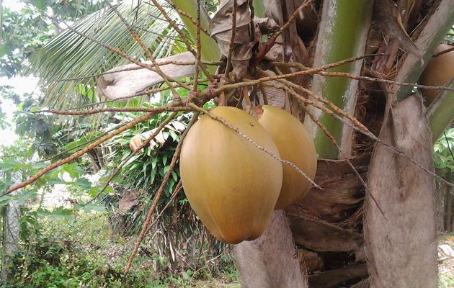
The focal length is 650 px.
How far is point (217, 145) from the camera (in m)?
1.350
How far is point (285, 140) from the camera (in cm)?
147.6
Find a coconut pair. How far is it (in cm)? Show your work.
Location: (244, 168)
Edge pixels: (197, 214), (296, 119)
Size in the image = √((296 - 197)² + (214 - 119)²) = 137 px
Real size ≈ 29.0 cm
Depth = focal length × real size / size in the image = 650 × 29.0 / 137 = 137.6 cm
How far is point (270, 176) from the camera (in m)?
1.352
